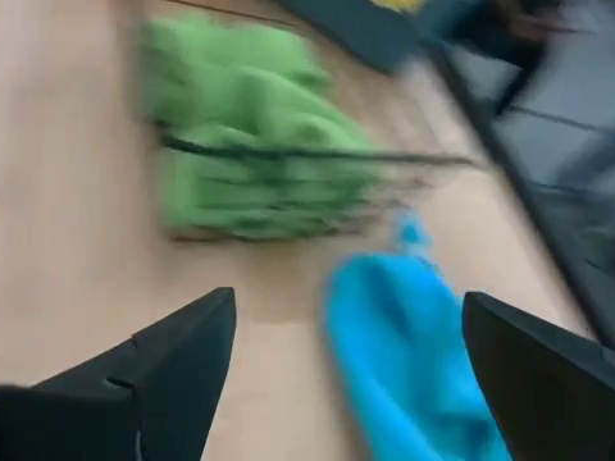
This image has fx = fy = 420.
The camera's distance to the blue towel at pixel (395,307) comes out to 30.4 cm.
On the wrist cam picture, the green towel at pixel (236,88) is away from where the fingers aim, vertically, by 4.8 cm up.
The axial distance from the jaws to the green towel at pixel (236,88) is 20.9 cm.
Measured left/right from the fingertips, the green towel at pixel (236,88) sits 6.5 cm left.
